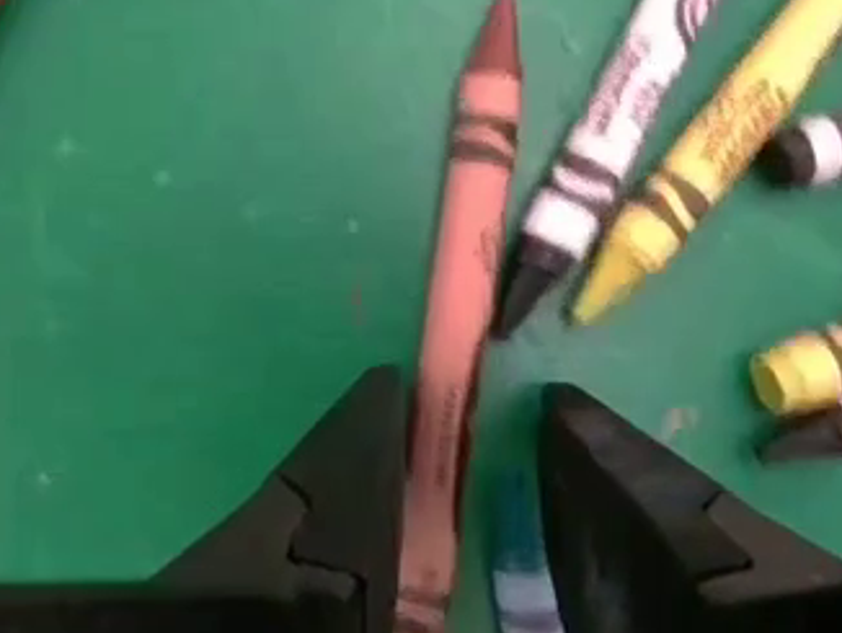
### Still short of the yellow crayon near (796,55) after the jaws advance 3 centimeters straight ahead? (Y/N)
N

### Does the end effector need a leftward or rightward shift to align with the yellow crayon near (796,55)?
Right

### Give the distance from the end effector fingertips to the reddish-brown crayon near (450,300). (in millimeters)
16 millimeters

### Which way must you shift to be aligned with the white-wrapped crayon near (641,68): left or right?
Right

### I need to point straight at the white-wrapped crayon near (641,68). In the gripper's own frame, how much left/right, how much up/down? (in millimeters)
Right by 22 millimeters, then up by 43 millimeters

